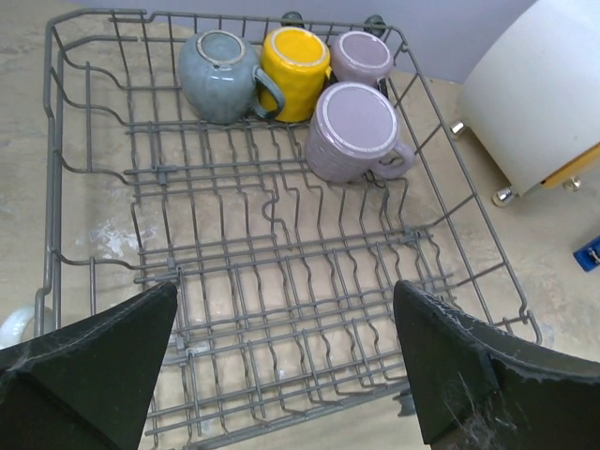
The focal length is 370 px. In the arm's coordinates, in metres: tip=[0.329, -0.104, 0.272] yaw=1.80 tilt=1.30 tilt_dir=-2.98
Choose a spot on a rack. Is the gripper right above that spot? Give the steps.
Rack: at (281, 281)
Spot straight below the gripper: (238, 361)
Offset right in the image ≈ 0.042 m
Offset up in the image ≈ 0.086 m
Image right, in the arm's axes = (cos(yaw), sin(yaw)) = (cos(1.80), sin(1.80)) = (-0.227, 0.974)
Image up, in the arm's axes = (-sin(yaw), cos(yaw)) = (-0.974, -0.227)
Move = offset right · image right + offset up · image up = 0.042 · (-0.227, 0.974) + 0.086 · (-0.974, -0.227) = (-0.093, 0.021) m
New position = tip + move = (0.329, -0.104) + (-0.093, 0.021) = (0.236, -0.083) m
Distance to move = √((-0.093)² + 0.021²) = 0.095 m
Lined up (within 0.02 m)? 0.095 ≥ 0.02, so no
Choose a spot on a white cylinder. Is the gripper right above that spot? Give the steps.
White cylinder: at (533, 103)
Spot straight below the gripper: (238, 361)
Offset right in the image ≈ 0.301 m
Offset up in the image ≈ 0.266 m
Image right, in the arm's axes = (cos(yaw), sin(yaw)) = (cos(1.80), sin(1.80)) = (-0.227, 0.974)
Image up, in the arm's axes = (-sin(yaw), cos(yaw)) = (-0.974, -0.227)
Move = offset right · image right + offset up · image up = 0.301 · (-0.227, 0.974) + 0.266 · (-0.974, -0.227) = (-0.327, 0.233) m
New position = tip + move = (0.329, -0.104) + (-0.327, 0.233) = (0.002, 0.129) m
Distance to move = √((-0.327)² + 0.233²) = 0.402 m
Lined up (within 0.02 m)? 0.402 ≥ 0.02, so no
